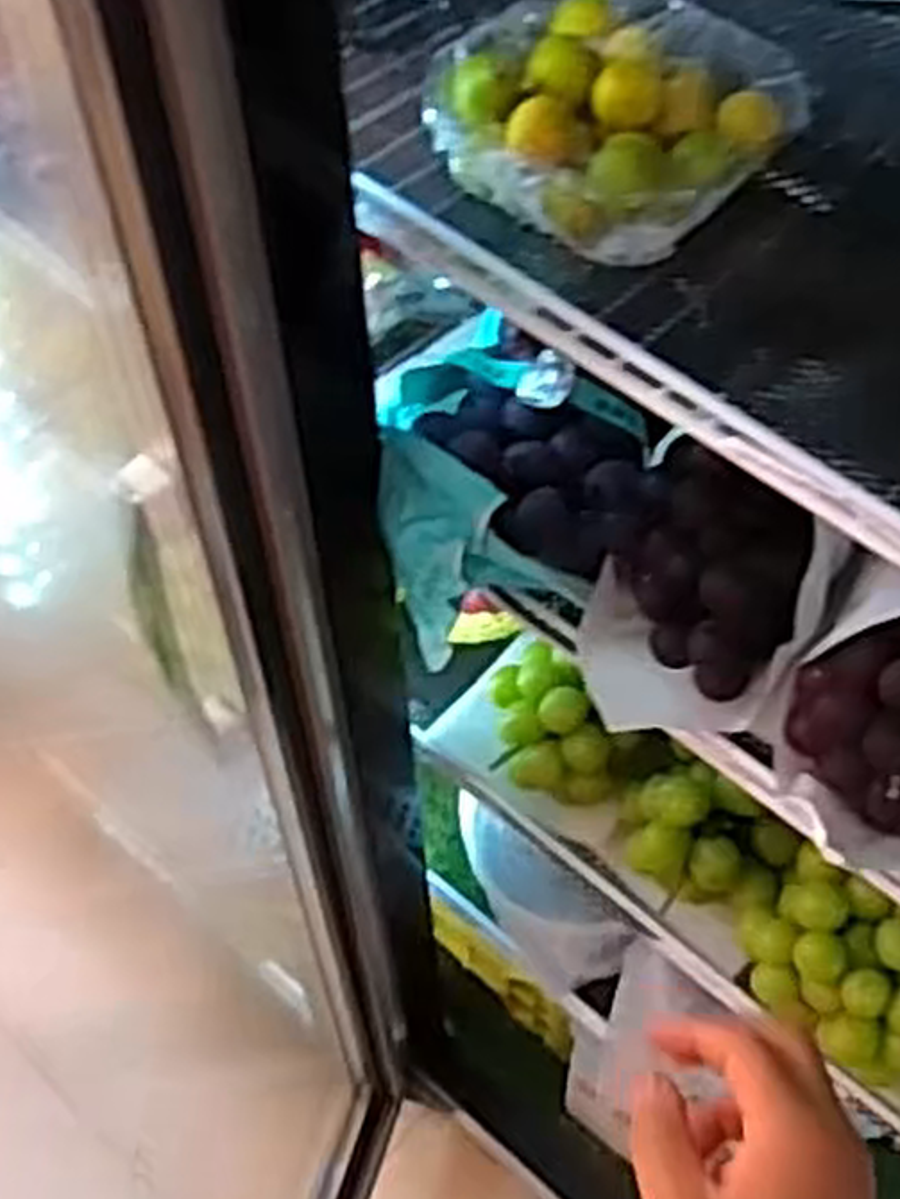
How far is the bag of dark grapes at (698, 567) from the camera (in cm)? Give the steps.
Endpoints: (733, 464), (613, 731)
Actual size: about 14.8 cm
Size in pixels = sqrt((733 - 613)^2 + (731 - 464)^2) = 293 px
Focal length: about 1400 px
Depth = focal length * actual size / size in pixels = 1400 * 14.8 / 293 = 70.7 cm
